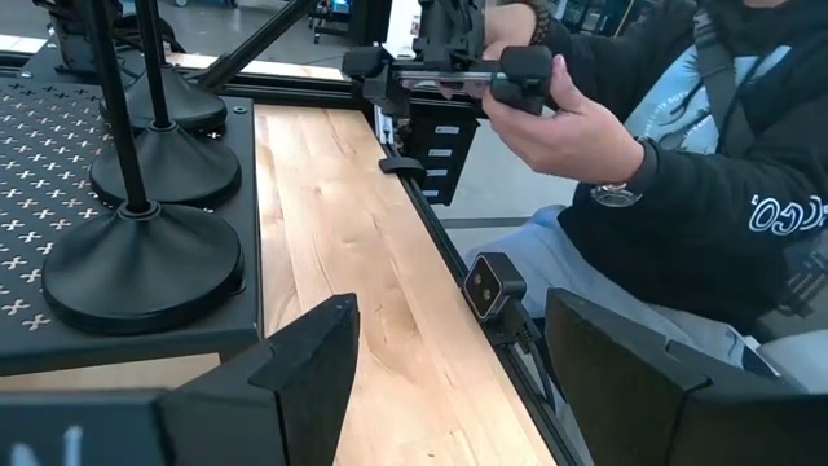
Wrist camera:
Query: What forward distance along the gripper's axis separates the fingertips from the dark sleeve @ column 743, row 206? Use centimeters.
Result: Something like 26 cm.
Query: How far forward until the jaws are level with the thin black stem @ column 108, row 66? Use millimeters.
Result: The thin black stem @ column 108, row 66 is 44 mm ahead.
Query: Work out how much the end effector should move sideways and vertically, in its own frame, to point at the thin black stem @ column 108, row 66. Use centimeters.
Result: Move 11 cm left and 6 cm up.
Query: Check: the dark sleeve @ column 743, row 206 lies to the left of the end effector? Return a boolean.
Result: false
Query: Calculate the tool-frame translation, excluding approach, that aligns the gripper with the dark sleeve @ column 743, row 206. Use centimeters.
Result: Move 28 cm right and 5 cm down.
